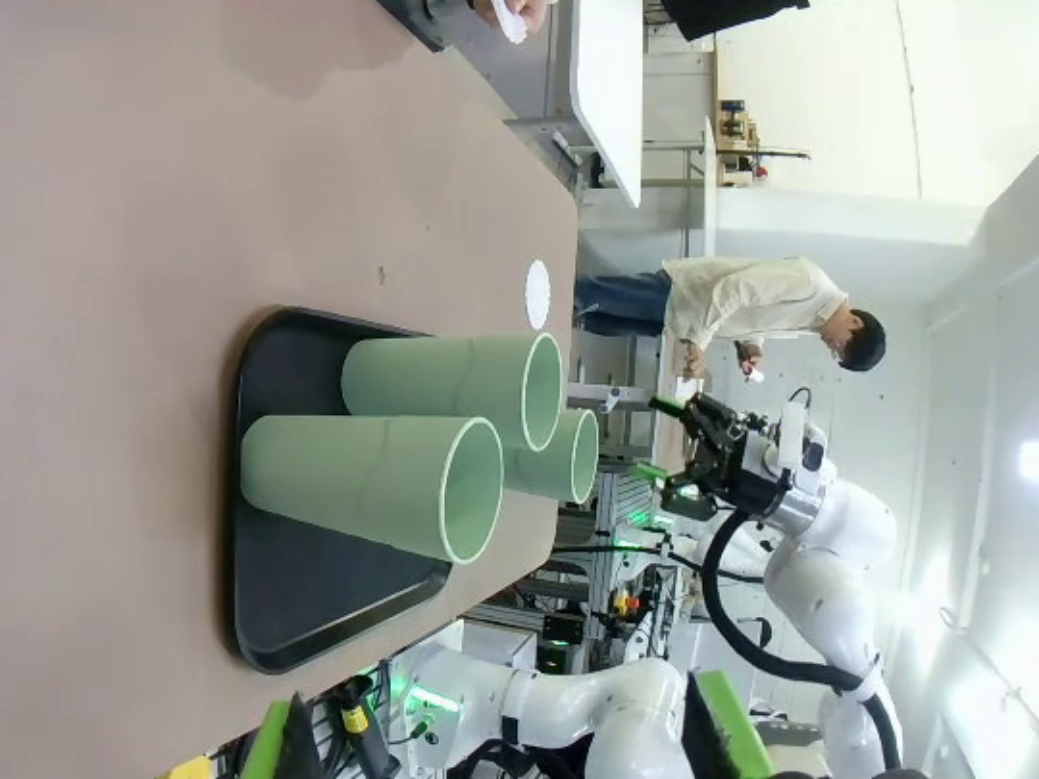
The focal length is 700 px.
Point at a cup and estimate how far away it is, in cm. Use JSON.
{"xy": [401, 481], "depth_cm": 37.5}
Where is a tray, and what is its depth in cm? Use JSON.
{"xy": [306, 587], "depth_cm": 52.3}
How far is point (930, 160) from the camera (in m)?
3.419
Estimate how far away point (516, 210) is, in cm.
85.0
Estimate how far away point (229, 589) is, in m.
0.440
